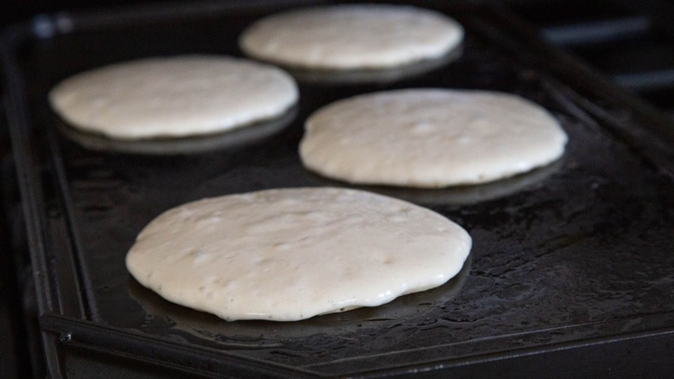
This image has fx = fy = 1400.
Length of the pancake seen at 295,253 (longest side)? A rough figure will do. approximately 11 centimetres
